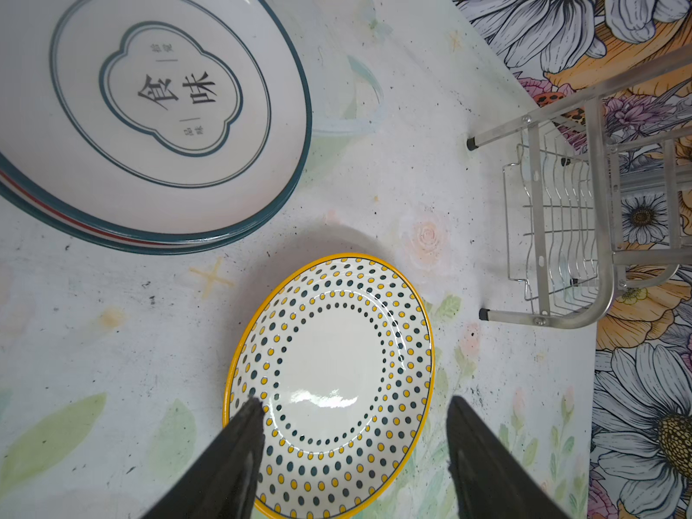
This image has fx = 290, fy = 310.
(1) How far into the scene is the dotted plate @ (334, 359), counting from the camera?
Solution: 0.285 meters
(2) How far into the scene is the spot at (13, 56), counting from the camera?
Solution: 0.148 meters
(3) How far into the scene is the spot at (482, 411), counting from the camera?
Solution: 0.407 meters
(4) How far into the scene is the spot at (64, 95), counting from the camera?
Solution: 0.160 meters
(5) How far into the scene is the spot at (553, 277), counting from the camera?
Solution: 0.533 meters
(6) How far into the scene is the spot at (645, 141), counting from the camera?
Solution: 0.497 meters
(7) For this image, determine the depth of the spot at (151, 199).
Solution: 0.178 meters
